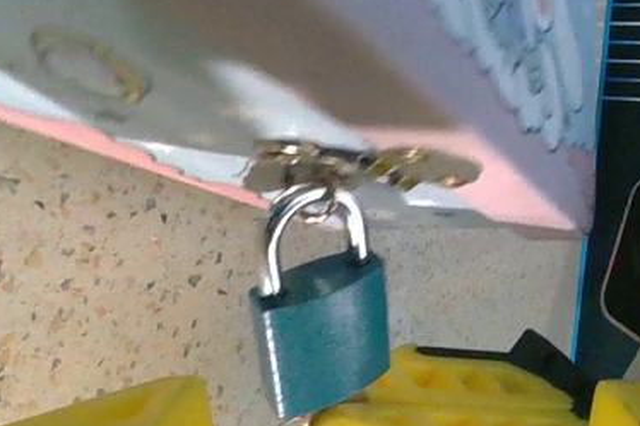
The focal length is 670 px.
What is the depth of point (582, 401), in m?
0.169
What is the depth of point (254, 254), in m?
0.196
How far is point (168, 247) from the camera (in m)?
0.166
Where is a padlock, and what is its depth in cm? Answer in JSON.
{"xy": [319, 310], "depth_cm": 11.3}
